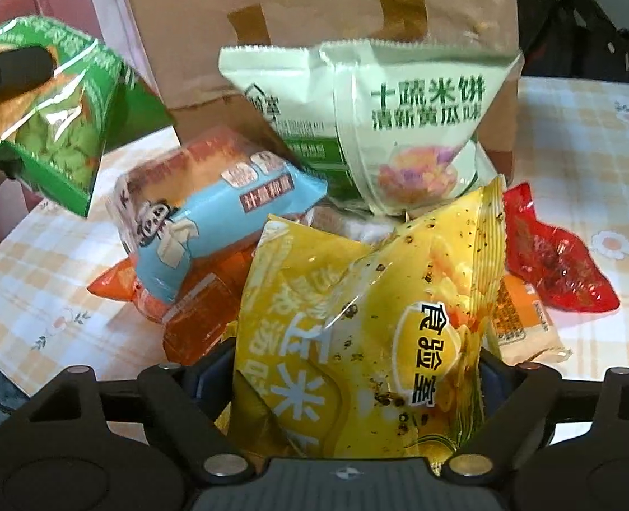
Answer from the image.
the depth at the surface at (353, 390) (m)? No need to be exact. 0.10 m
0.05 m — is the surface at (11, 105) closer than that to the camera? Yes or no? no
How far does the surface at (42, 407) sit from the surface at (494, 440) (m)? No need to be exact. 0.09 m
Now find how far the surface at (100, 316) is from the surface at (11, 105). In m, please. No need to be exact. 0.21 m
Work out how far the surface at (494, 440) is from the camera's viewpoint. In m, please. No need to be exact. 0.06 m
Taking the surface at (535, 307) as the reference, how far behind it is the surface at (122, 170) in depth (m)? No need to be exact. 0.32 m
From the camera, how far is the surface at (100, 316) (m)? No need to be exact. 0.30 m
